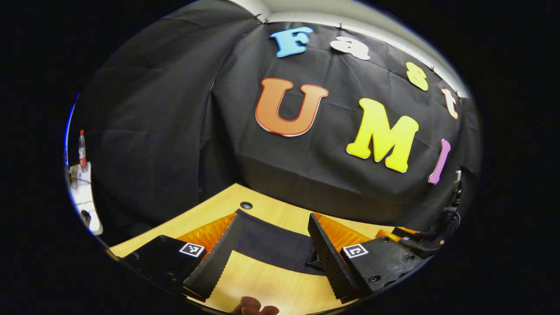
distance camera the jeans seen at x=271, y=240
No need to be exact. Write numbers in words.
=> Three hundred fifty-nine millimetres
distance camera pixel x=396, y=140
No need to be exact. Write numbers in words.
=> Four hundred fifty-three millimetres
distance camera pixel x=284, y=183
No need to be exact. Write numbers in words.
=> Six hundred five millimetres
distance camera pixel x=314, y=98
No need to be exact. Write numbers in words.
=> Five hundred thirty-five millimetres
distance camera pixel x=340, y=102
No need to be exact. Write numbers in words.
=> Five hundred twelve millimetres
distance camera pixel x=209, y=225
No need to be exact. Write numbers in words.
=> One hundred one millimetres
